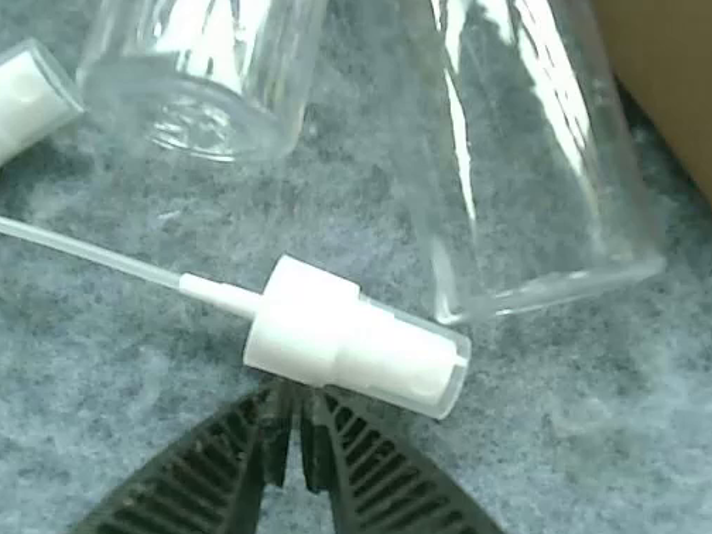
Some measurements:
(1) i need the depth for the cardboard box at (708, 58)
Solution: The camera's distance to the cardboard box at (708, 58) comes out to 12.7cm.
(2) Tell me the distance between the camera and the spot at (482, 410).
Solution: By my estimate, the spot at (482, 410) is 13.4cm from the camera.
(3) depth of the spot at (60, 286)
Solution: The spot at (60, 286) appears at a camera distance of 13.8cm.
